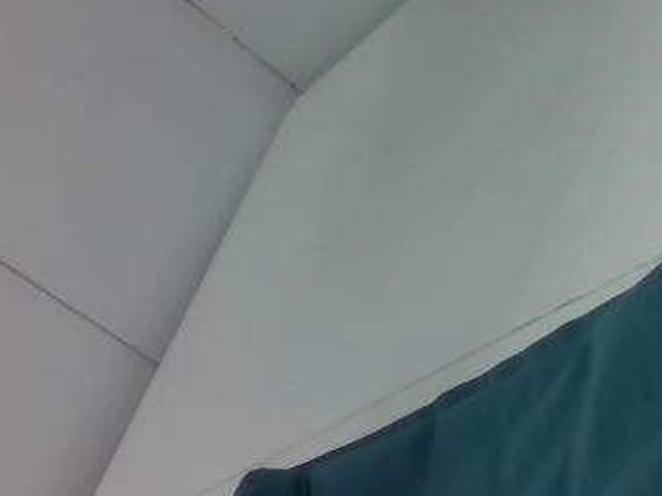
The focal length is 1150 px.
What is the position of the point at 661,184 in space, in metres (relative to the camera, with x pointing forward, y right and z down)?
(0.535, 0.155, -0.030)

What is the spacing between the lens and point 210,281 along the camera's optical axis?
1.15 m

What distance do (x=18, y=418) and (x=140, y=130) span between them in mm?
324

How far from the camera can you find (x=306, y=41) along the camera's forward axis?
1269 mm

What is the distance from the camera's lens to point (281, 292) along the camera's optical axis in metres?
0.93

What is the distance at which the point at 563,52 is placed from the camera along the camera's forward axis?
2.423 feet

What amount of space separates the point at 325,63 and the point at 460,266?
66.0 cm

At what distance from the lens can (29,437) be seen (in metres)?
1.06

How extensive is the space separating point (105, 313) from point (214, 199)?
7.17 inches

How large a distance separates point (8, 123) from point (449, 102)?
0.48 meters

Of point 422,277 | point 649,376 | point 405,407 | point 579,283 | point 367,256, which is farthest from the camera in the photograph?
point 367,256

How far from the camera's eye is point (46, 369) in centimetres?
108.4

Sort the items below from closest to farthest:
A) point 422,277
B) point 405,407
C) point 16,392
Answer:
point 405,407 < point 422,277 < point 16,392

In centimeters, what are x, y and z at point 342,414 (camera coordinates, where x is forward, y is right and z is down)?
(68.2, 0.7, 9.8)

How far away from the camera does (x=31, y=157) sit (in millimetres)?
1140

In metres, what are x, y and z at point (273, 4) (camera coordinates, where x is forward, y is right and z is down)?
(1.240, -0.062, -0.262)

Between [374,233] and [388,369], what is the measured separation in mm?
183

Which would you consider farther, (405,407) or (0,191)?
(0,191)

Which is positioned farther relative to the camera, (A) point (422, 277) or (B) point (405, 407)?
(A) point (422, 277)

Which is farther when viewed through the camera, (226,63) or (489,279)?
(226,63)

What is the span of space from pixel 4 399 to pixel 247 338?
0.841 ft

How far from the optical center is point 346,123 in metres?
1.09

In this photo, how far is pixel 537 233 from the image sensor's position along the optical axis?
612 millimetres
